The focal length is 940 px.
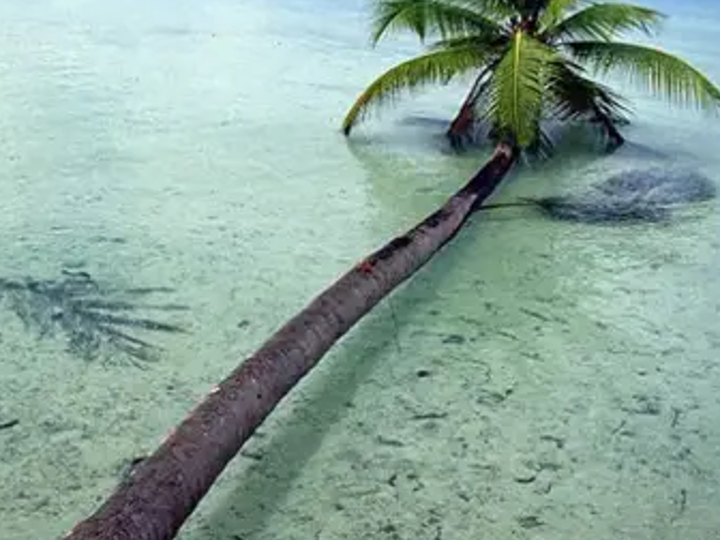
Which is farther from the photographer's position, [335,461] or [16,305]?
[16,305]

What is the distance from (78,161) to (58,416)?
5.26m

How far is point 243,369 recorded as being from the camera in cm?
408

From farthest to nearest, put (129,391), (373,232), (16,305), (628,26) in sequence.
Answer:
1. (628,26)
2. (373,232)
3. (16,305)
4. (129,391)

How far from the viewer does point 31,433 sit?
4495 mm

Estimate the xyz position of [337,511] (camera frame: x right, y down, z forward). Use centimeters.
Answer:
(-10, 103, 411)

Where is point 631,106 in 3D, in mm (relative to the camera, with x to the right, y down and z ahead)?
(3754, -2307, 13739)

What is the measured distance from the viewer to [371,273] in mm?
5363

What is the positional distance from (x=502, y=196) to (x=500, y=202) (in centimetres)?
22

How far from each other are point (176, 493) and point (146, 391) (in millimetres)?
1741

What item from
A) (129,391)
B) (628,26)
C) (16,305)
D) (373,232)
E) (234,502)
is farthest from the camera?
(628,26)

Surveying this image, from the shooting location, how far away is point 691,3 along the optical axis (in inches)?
1099

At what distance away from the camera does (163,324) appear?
228 inches

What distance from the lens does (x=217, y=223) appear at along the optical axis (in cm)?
777

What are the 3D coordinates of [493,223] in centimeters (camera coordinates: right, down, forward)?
(109, -39, 800)

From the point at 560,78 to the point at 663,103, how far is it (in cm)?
473

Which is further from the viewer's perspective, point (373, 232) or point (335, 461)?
point (373, 232)

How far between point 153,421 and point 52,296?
179 cm

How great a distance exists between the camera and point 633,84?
50.2 feet

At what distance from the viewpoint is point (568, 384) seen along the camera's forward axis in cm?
540

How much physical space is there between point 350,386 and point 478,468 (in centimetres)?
94

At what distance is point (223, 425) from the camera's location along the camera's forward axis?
3692 mm

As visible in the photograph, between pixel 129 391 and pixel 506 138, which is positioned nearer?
pixel 129 391
